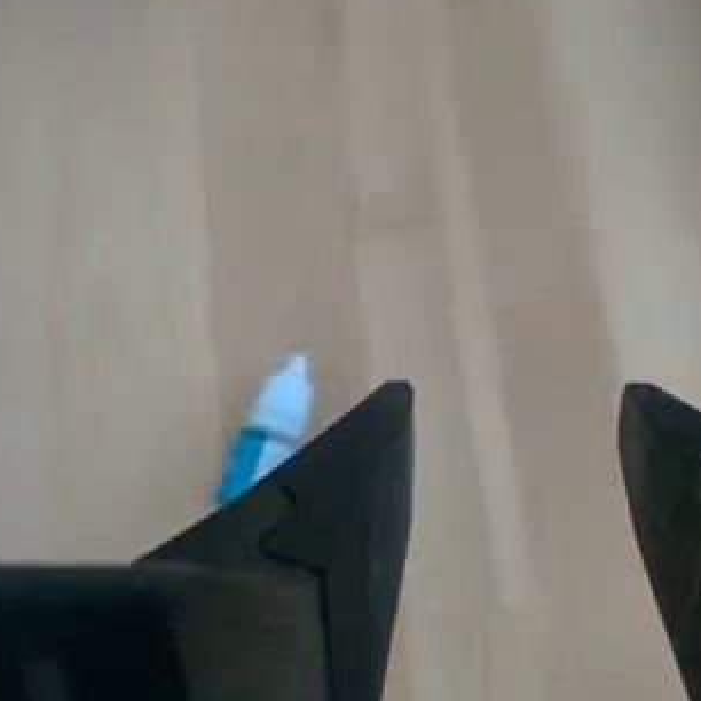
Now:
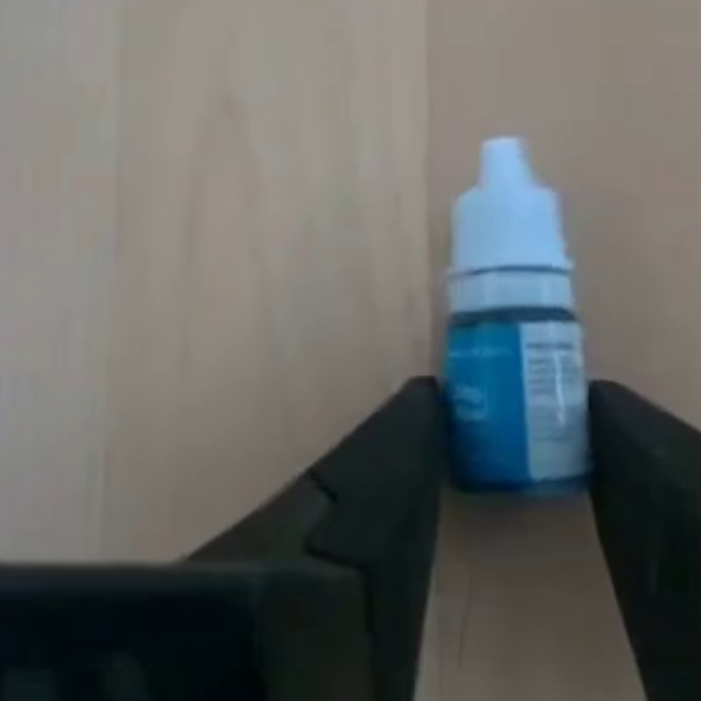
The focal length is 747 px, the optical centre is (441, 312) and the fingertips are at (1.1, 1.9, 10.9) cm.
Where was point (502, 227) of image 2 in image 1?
[285, 396]
